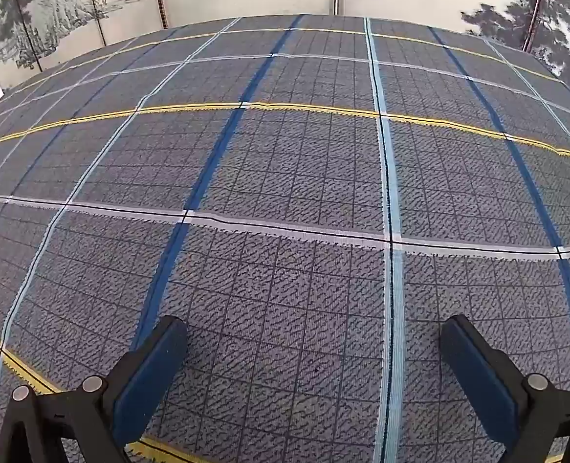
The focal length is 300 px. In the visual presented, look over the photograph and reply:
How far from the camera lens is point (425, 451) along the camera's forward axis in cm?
7.8

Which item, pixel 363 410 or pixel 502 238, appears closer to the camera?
pixel 363 410

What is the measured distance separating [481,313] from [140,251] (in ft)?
0.537

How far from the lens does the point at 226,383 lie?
102 millimetres

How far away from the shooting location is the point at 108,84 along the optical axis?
0.291 m

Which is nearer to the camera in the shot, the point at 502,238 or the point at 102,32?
the point at 502,238

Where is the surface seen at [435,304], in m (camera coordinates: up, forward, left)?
(-0.031, 0.112, -0.062)

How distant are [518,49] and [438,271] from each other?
0.743 metres

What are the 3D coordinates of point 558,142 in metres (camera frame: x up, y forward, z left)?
(0.082, 0.176, -0.242)

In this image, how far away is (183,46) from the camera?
0.335 meters

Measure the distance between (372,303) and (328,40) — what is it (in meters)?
0.314

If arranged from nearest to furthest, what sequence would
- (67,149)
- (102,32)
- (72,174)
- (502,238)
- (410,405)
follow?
(410,405), (502,238), (72,174), (67,149), (102,32)

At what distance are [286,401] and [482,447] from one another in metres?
0.079

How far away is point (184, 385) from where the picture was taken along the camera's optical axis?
101 millimetres

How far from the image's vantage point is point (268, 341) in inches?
4.35

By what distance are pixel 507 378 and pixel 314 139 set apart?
162 millimetres

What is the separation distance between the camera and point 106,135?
21.5 centimetres

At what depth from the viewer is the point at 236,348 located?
110 mm

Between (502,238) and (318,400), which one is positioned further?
(502,238)

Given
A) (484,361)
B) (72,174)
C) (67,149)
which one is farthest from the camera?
(67,149)

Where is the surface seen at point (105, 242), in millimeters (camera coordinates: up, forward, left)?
(-6, 147, 100)

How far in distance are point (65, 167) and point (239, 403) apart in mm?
226

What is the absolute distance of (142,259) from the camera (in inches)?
5.43
